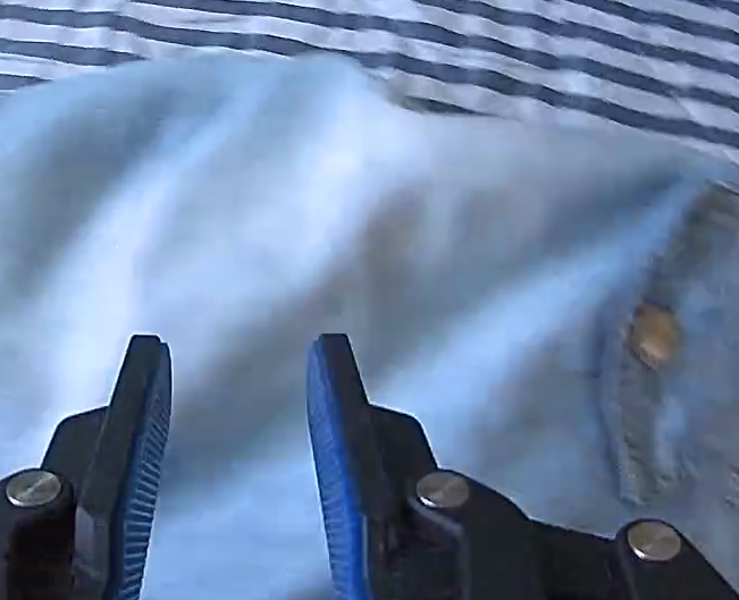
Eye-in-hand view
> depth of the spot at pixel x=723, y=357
26.8 centimetres
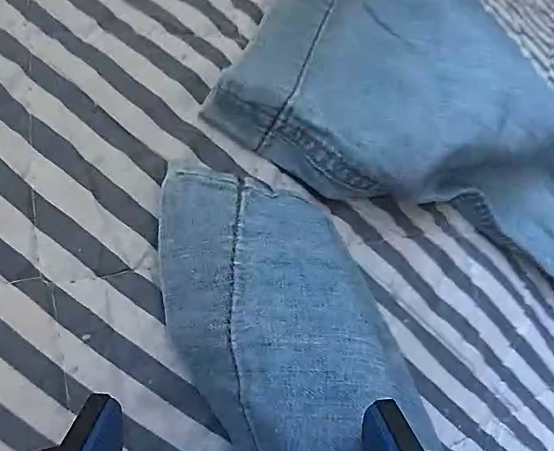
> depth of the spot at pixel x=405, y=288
23.4 centimetres
